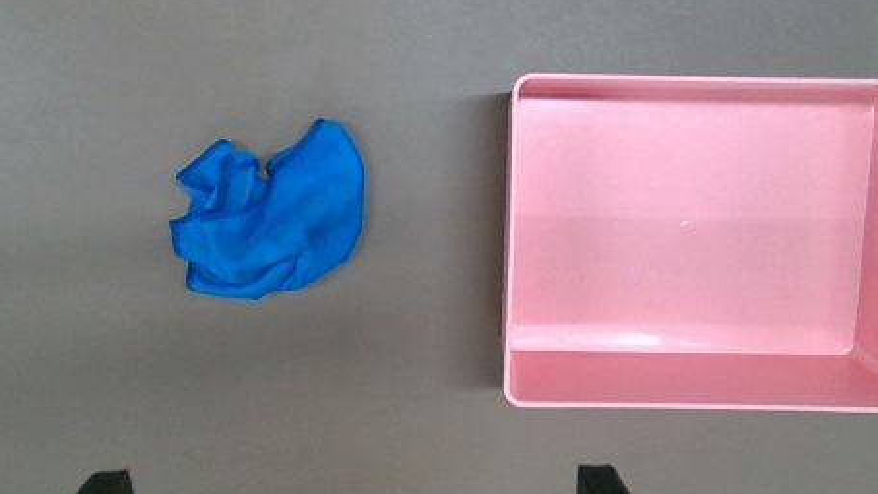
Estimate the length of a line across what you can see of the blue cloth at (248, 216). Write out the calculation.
True span ≈ 15.8 cm
Opposite edges: (172, 232), (362, 194)
Apparent span = √((362 - 172)² + (232 - 194)²) = 194 px
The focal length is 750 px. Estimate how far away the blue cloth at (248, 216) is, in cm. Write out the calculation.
Distance = focal length · true span / apparent span = 750 · 15.8 / 194 = 61.1 cm
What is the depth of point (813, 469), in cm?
65.5
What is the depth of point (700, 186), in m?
0.620
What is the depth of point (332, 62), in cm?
61.8
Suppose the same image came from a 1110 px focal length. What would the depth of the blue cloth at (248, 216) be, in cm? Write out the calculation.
Distance = focal length · true span / apparent span = 1110 · 15.8 / 194 = 90.4 cm
